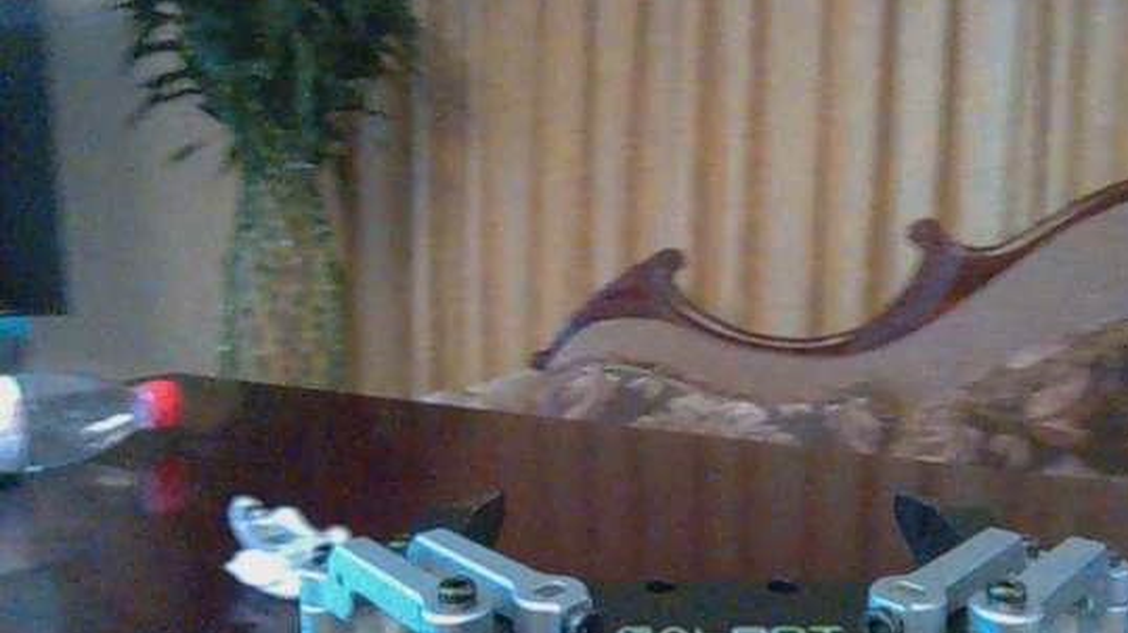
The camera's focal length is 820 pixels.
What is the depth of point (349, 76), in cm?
215.3
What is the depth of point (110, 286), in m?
2.53
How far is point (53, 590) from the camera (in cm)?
36.3
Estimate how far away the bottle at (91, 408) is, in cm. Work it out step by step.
Real size ≈ 5.2 cm
Edges: (91, 378), (91, 457)
Apparent size = 457 − 378 = 79 px
Depth = focal length × real size / apparent size = 820 × 5.2 / 79 = 54.0 cm
